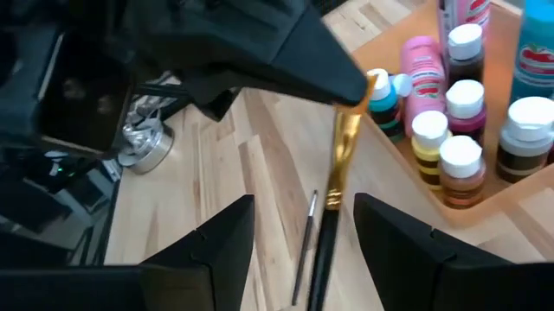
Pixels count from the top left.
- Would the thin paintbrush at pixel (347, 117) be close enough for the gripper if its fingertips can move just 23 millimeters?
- Nope
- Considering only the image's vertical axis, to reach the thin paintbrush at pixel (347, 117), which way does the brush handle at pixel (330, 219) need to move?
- Up
